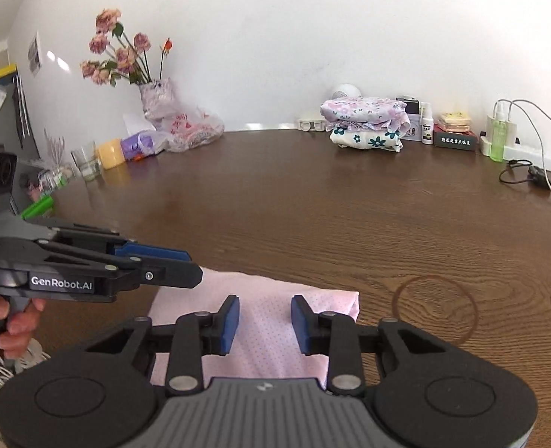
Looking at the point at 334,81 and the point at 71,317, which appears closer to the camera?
the point at 71,317

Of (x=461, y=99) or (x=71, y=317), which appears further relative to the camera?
(x=461, y=99)

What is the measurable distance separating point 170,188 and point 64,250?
39.1 cm

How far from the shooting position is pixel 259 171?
0.510 meters

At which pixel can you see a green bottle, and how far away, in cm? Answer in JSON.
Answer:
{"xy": [497, 138], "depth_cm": 43.1}

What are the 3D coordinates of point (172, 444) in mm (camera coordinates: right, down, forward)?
(-18, 38, 34)

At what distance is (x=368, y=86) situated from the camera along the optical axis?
2.122 ft

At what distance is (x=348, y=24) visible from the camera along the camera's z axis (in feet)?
1.878

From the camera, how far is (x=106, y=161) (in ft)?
2.584

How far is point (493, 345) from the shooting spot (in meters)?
0.146

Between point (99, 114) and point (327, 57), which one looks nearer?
point (327, 57)

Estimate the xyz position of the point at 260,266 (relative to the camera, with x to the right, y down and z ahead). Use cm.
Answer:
(-1.5, 4.2, 27.3)

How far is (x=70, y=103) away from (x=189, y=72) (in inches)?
49.44

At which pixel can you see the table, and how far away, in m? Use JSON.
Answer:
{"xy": [303, 213], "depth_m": 0.353}

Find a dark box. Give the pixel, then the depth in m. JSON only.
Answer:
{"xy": [455, 140], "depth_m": 0.513}

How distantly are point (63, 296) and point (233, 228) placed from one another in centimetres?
24.5

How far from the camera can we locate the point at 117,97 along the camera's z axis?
1130 millimetres

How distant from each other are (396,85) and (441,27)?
21.2cm

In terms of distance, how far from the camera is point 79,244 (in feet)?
0.554

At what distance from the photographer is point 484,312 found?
17.4 centimetres
